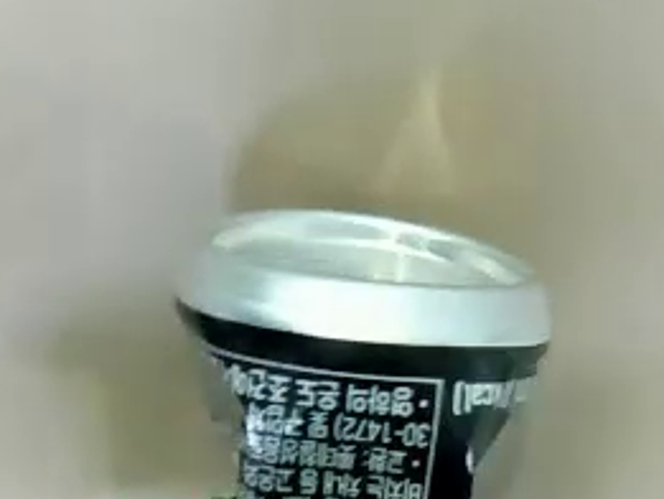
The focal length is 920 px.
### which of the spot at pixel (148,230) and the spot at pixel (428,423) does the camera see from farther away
The more distant is the spot at pixel (148,230).

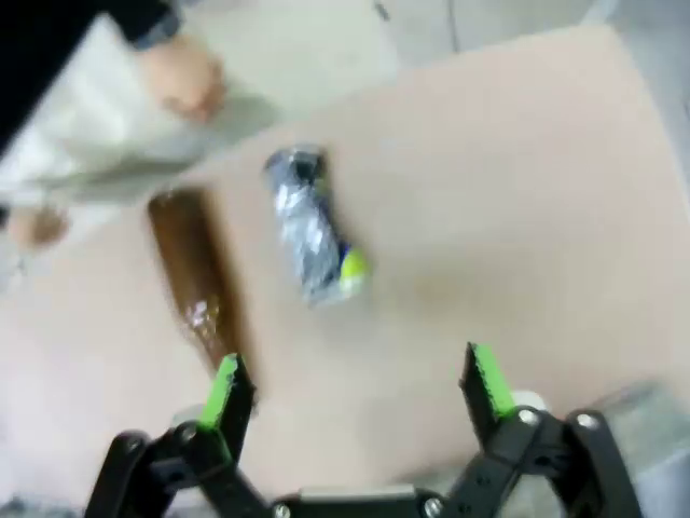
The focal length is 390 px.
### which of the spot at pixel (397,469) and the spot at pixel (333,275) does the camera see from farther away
The more distant is the spot at pixel (397,469).

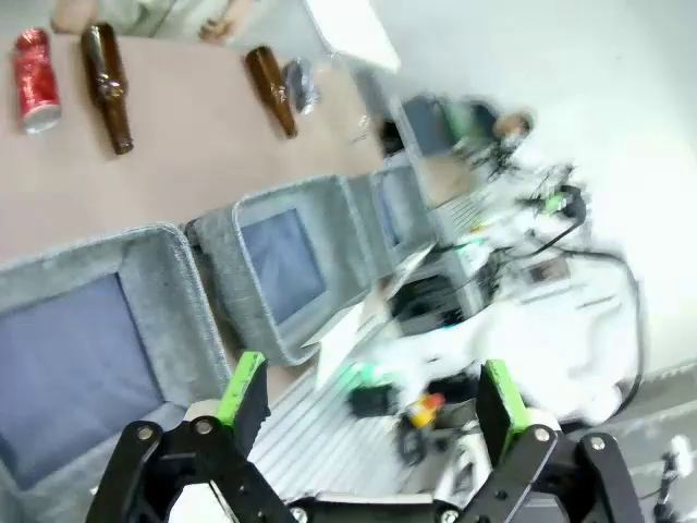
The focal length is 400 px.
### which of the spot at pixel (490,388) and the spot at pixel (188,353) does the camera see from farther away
The more distant is the spot at pixel (188,353).

